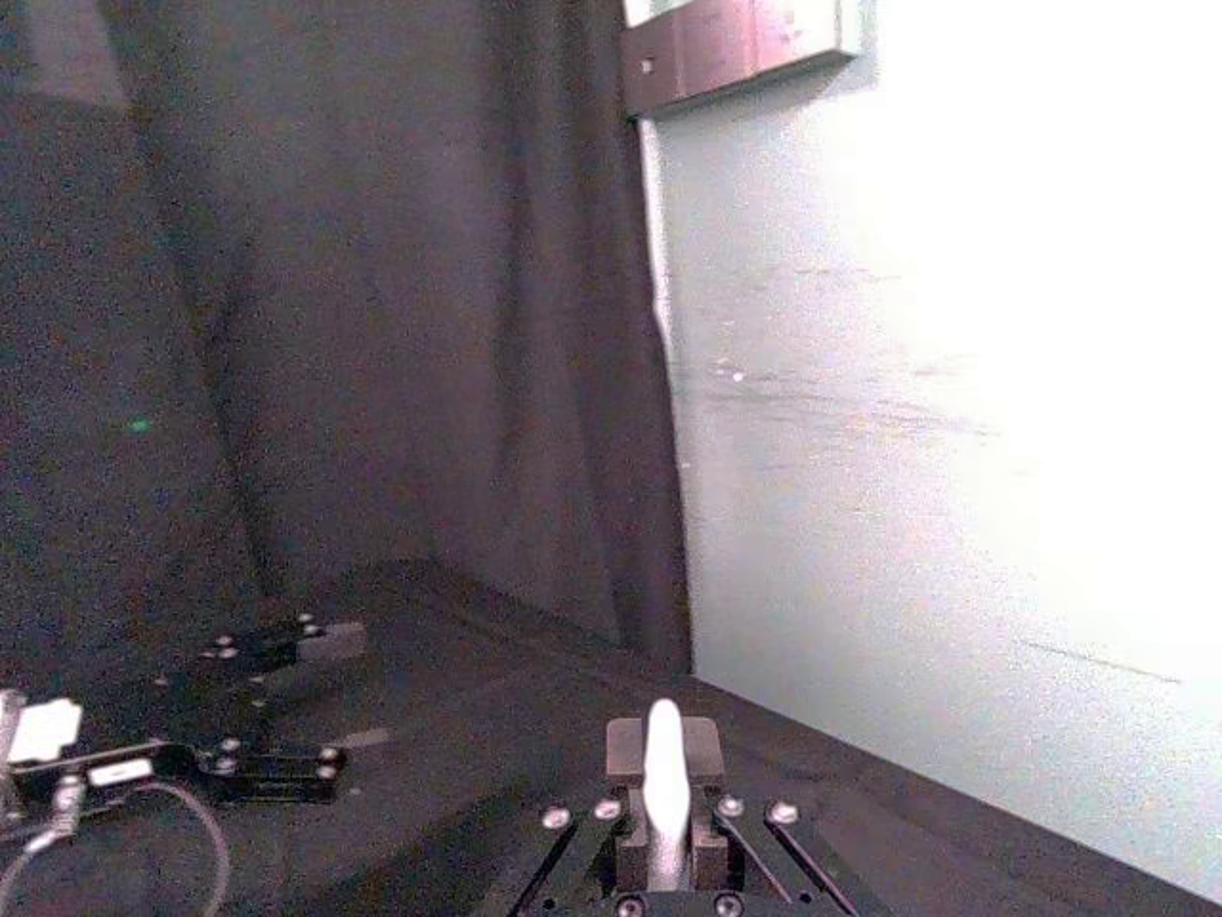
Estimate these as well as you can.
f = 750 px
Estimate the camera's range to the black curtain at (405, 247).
The black curtain at (405, 247) appears at a camera distance of 81.3 centimetres.

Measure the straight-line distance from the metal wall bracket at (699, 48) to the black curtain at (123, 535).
The direct distance between the metal wall bracket at (699, 48) and the black curtain at (123, 535) works out to 75.0 centimetres.

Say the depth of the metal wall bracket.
The picture puts the metal wall bracket at a depth of 75.6 centimetres.

